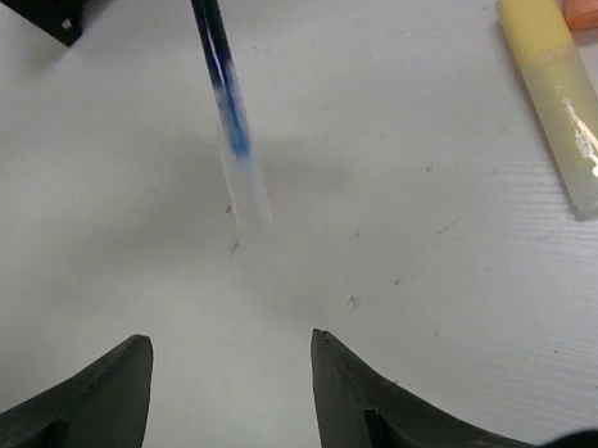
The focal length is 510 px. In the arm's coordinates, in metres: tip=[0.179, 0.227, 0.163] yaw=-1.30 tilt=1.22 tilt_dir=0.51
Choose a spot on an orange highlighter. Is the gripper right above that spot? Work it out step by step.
Orange highlighter: at (596, 4)
Spot straight below the gripper: (388, 375)
Offset right in the picture ≈ 0.118 m
Offset up in the picture ≈ 0.155 m
Picture right, in the arm's axes = (cos(yaw), sin(yaw)) = (cos(-1.30), sin(-1.30)) = (0.267, -0.964)
Picture up, in the arm's axes = (-sin(yaw), cos(yaw)) = (0.964, 0.267)
Move = offset right × picture right + offset up × picture up = 0.118 × (0.267, -0.964) + 0.155 × (0.964, 0.267) = (0.181, -0.072) m
Target = tip + move = (0.179, 0.227) + (0.181, -0.072) = (0.360, 0.155) m
Length of the move = √(0.181² + (-0.072)²) = 0.195 m
Lined up (within 0.02 m)? 0.195 ≥ 0.02, so no
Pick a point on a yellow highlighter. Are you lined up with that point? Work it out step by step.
Yellow highlighter: at (575, 123)
Spot straight below the gripper: (388, 375)
Offset right in the picture ≈ 0.101 m
Offset up in the picture ≈ 0.104 m
Picture right, in the arm's axes = (cos(yaw), sin(yaw)) = (cos(-1.30), sin(-1.30)) = (0.267, -0.964)
Picture up, in the arm's axes = (-sin(yaw), cos(yaw)) = (0.964, 0.267)
Move = offset right × picture right + offset up × picture up = 0.101 × (0.267, -0.964) + 0.104 × (0.964, 0.267) = (0.127, -0.070) m
Target = tip + move = (0.179, 0.227) + (0.127, -0.070) = (0.306, 0.157) m
Length of the move = √(0.127² + (-0.070)²) = 0.145 m
Lined up (within 0.02 m)? 0.145 ≥ 0.02, so no
